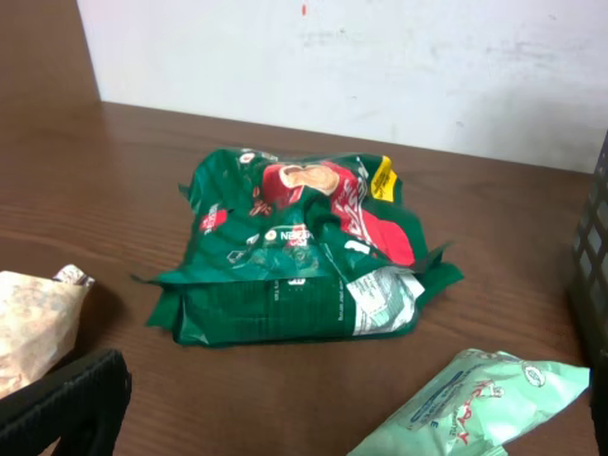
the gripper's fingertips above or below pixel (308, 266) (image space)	below
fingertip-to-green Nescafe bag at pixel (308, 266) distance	0.180 m
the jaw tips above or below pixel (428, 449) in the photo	above
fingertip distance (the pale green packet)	0.158 m
